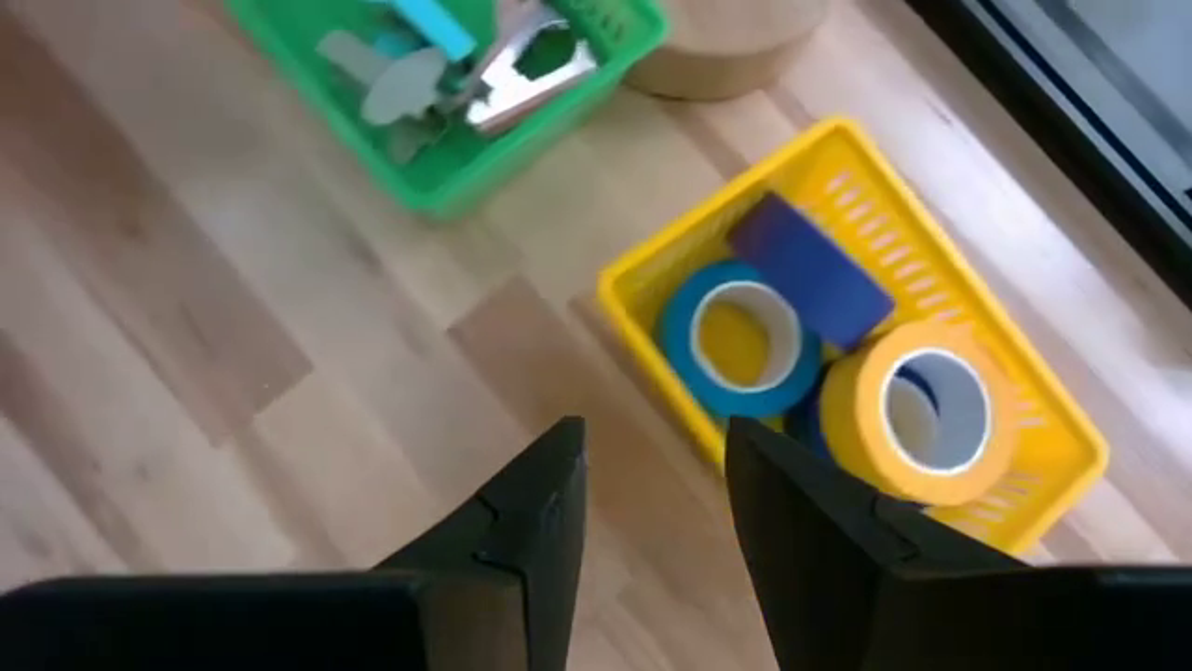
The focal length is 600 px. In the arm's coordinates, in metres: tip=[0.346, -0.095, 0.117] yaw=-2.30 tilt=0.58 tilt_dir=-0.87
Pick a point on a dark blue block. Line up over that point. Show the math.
Dark blue block: pixel (807, 261)
Going straight down, the gripper lands at: (605, 453)
Offset right in the image ~ 0.062 m
Offset up in the image ~ 0.062 m
Image right, in the arm's axes = (cos(yaw), sin(yaw)) = (cos(-2.30), sin(-2.30)) = (-0.666, -0.746)
Image up, in the arm's axes = (-sin(yaw), cos(yaw)) = (0.746, -0.666)
Move = offset right * image right + offset up * image up = 0.062 * (-0.666, -0.746) + 0.062 * (0.746, -0.666) = (0.005, -0.088) m
Goal = tip + move = (0.346, -0.095) + (0.005, -0.088) = (0.351, -0.183) m
Length of the move = sqrt(0.005**2 + (-0.088)**2) = 0.088 m
Lined up before the move (within 0.02 m)? 0.088 >= 0.02, so no
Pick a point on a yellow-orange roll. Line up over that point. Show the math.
Yellow-orange roll: pixel (922, 420)
Going straight down, the gripper lands at: (605, 453)
Offset right in the image ~ 0.118 m
Offset up in the image ~ 0.013 m
Image right, in the arm's axes = (cos(yaw), sin(yaw)) = (cos(-2.30), sin(-2.30)) = (-0.666, -0.746)
Image up, in the arm's axes = (-sin(yaw), cos(yaw)) = (0.746, -0.666)
Move = offset right * image right + offset up * image up = 0.118 * (-0.666, -0.746) + 0.013 * (0.746, -0.666) = (-0.069, -0.097) m
Goal = tip + move = (0.346, -0.095) + (-0.069, -0.097) = (0.277, -0.192) m
Length of the move = sqrt((-0.069)**2 + (-0.097)**2) = 0.119 m
Lined up before the move (within 0.02 m)? 0.119 >= 0.02, so no
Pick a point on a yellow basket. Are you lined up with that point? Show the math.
Yellow basket: pixel (859, 172)
Going straight down, the gripper lands at: (605, 453)
Offset right in the image ~ 0.086 m
Offset up in the image ~ 0.099 m
Image right, in the arm's axes = (cos(yaw), sin(yaw)) = (cos(-2.30), sin(-2.30)) = (-0.666, -0.746)
Image up, in the arm's axes = (-sin(yaw), cos(yaw)) = (0.746, -0.666)
Move = offset right * image right + offset up * image up = 0.086 * (-0.666, -0.746) + 0.099 * (0.746, -0.666) = (0.017, -0.130) m
Goal = tip + move = (0.346, -0.095) + (0.017, -0.130) = (0.363, -0.225) m
Length of the move = sqrt(0.017**2 + (-0.130)**2) = 0.131 m
Lined up (within 0.02 m)? 0.131 >= 0.02, so no
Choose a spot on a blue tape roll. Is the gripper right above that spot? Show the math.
Blue tape roll: pixel (744, 345)
Going straight down, the gripper lands at: (605, 453)
Offset right in the image ~ 0.056 m
Offset up in the image ~ 0.044 m
Image right, in the arm's axes = (cos(yaw), sin(yaw)) = (cos(-2.30), sin(-2.30)) = (-0.666, -0.746)
Image up, in the arm's axes = (-sin(yaw), cos(yaw)) = (0.746, -0.666)
Move = offset right * image right + offset up * image up = 0.056 * (-0.666, -0.746) + 0.044 * (0.746, -0.666) = (-0.004, -0.071) m
Goal = tip + move = (0.346, -0.095) + (-0.004, -0.071) = (0.342, -0.166) m
Length of the move = sqrt((-0.004)**2 + (-0.071)**2) = 0.071 m
Lined up (within 0.02 m)? 0.071 >= 0.02, so no
